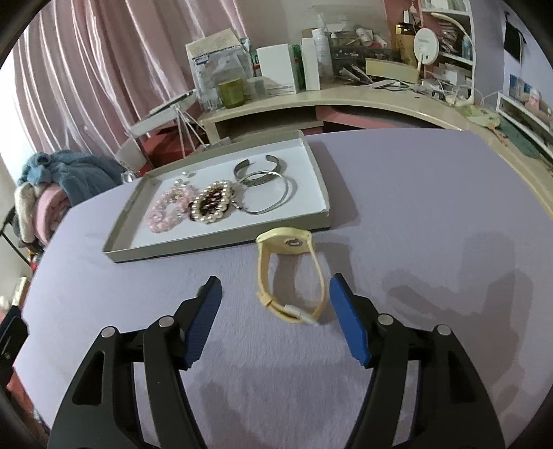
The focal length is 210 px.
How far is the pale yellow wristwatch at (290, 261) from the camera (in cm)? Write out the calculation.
Real span: about 7.4 cm
Edge pixels: (290, 227), (292, 323)
Span in the image = sqrt((292 - 290)^2 + (323 - 227)^2) = 96 px
Depth = focal length * real span / span in the image = 210 * 7.4 / 96 = 16.2 cm
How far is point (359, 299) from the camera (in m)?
0.090
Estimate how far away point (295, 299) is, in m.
0.168
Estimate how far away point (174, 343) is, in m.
0.065
